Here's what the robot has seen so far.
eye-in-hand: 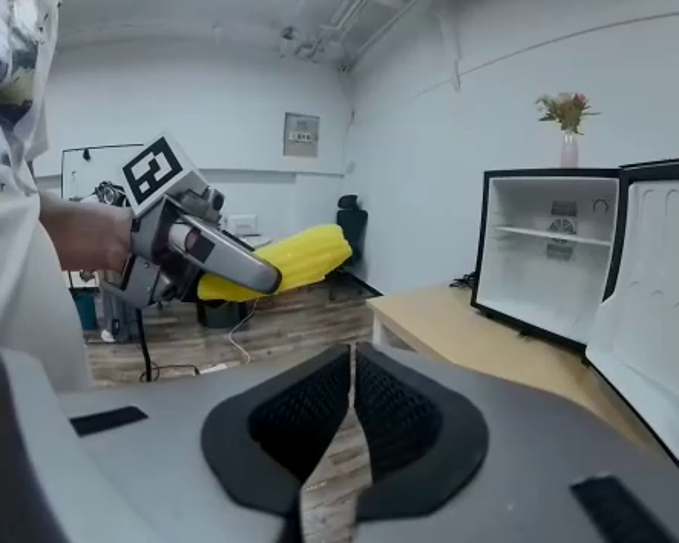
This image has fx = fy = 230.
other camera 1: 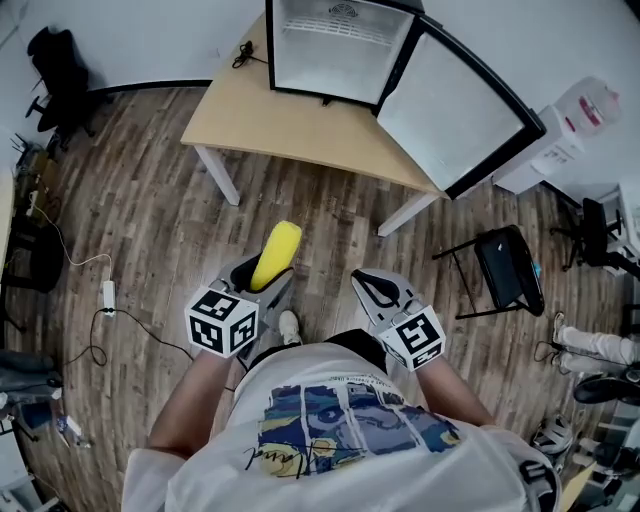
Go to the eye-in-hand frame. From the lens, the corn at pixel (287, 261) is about 0.7 feet away.
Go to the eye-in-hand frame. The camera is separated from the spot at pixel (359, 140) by 8.2 feet.
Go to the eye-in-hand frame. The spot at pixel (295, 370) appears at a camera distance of 0.3 feet.
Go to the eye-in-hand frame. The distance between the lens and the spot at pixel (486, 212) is 2.0 feet.
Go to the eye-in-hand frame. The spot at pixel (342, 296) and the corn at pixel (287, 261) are 8.2 feet apart.
